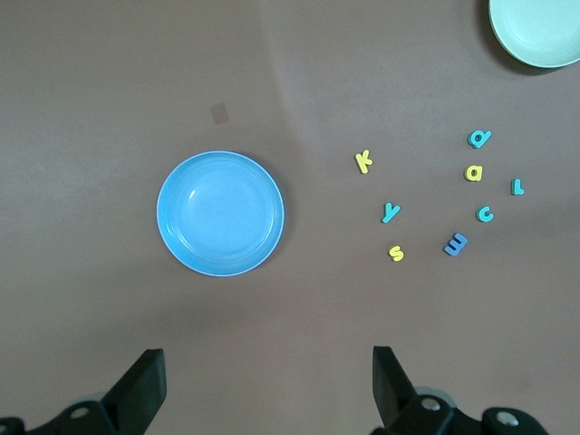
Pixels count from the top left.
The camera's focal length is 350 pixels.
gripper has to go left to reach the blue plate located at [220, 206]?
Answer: yep
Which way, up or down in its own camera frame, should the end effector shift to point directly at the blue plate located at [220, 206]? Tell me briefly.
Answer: In the picture, up.
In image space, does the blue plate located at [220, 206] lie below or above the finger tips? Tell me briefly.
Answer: The blue plate located at [220, 206] appears above the finger tips in the image.
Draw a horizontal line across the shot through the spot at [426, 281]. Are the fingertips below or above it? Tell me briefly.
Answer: The fingertips appear below the spot at [426, 281] in the shot.
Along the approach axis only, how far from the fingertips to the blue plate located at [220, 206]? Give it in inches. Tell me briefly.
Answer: 15.9 inches more.
